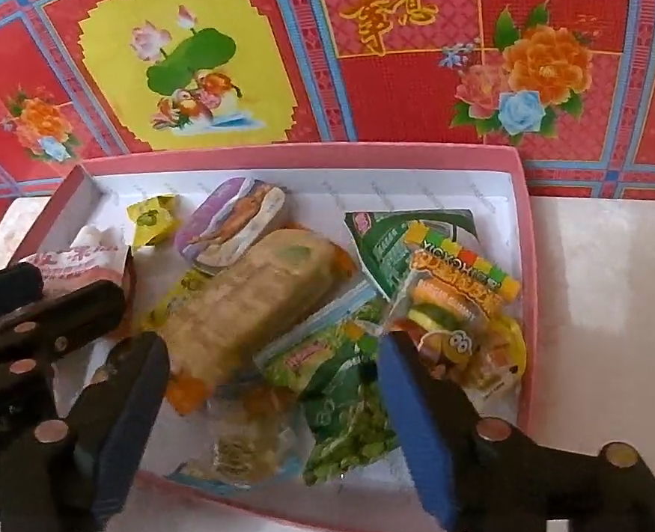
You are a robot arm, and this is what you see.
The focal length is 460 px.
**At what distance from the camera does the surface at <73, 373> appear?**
Approx. 214 millimeters.

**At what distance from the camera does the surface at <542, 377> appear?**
Approx. 172 millimeters.

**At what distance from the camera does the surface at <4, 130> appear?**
Approx. 265 millimeters.

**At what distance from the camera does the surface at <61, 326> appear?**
Approx. 128 millimeters.

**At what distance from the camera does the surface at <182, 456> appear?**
Approx. 181 millimeters.

